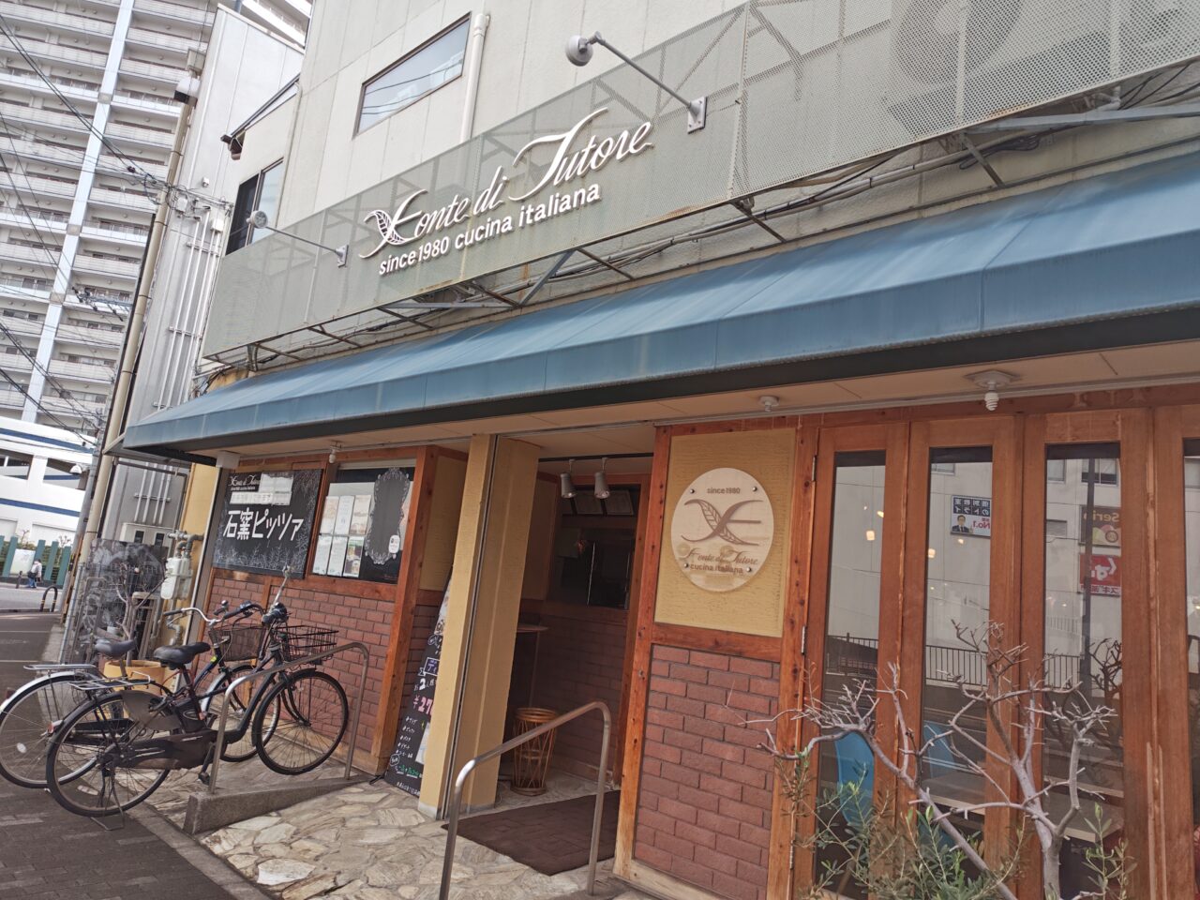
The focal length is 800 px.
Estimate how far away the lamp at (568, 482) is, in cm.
568.3
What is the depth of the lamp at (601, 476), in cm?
546.9
